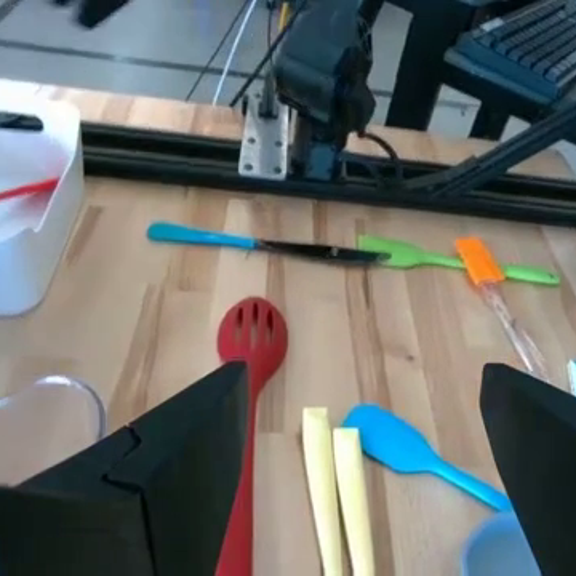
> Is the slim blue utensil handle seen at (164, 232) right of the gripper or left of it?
left
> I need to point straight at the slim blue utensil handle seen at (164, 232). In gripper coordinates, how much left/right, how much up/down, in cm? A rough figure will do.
left 16 cm, down 6 cm
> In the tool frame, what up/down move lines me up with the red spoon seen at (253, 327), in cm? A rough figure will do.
down 11 cm
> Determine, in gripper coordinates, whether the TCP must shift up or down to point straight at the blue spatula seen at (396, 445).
down
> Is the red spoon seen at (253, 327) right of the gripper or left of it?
left
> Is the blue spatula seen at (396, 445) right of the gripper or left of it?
right
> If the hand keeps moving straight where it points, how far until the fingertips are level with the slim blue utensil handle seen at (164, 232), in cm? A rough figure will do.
approx. 38 cm
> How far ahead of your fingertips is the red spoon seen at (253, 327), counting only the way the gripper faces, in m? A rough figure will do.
approx. 0.28 m
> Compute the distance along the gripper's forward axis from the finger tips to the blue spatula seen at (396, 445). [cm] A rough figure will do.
approx. 21 cm
